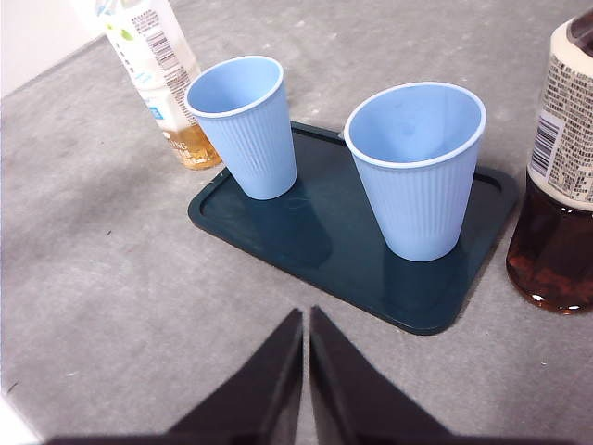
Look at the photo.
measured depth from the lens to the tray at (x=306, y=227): 36 centimetres.
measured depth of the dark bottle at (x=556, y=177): 20 centimetres.
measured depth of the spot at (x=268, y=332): 31 centimetres.
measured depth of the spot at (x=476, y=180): 35 centimetres.
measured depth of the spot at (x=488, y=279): 30 centimetres.
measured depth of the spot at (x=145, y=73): 37 centimetres.
